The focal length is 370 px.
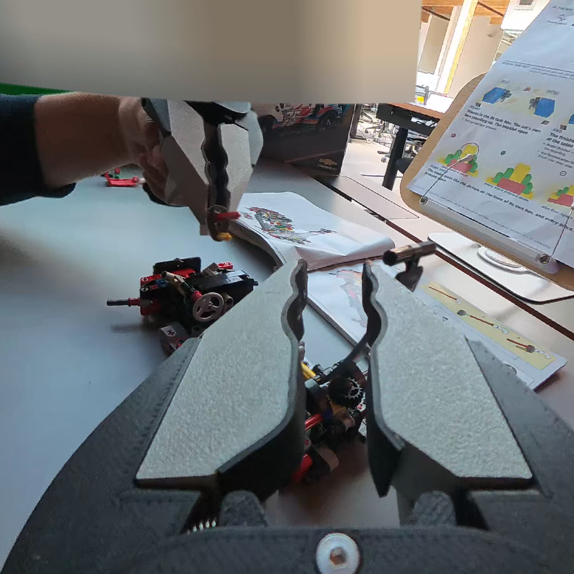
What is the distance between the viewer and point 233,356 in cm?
9.1

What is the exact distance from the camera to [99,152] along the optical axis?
373mm

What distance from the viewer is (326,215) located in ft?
2.003

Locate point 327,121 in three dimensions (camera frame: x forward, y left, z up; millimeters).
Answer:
(855, -99, 374)

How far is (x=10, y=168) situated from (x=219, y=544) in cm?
42.9

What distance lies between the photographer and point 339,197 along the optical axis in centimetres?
74.7

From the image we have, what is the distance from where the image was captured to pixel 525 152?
0.473 metres

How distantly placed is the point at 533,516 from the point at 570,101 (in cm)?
59.3

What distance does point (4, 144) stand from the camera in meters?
0.372

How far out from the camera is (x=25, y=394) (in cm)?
25.4

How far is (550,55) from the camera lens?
49.6 cm

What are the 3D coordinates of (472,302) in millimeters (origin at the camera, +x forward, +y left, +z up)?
(447, -238, -20)

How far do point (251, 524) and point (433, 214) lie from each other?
545 millimetres

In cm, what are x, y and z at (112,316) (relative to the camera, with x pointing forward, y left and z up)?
(33.1, 14.0, -2.5)

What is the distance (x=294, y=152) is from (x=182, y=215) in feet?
1.490

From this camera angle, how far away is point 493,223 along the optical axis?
0.471 meters
